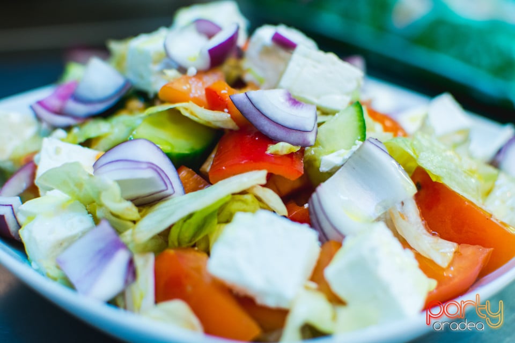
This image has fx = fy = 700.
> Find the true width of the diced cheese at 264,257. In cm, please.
2.2cm.
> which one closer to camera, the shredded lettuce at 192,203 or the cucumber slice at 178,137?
The shredded lettuce.
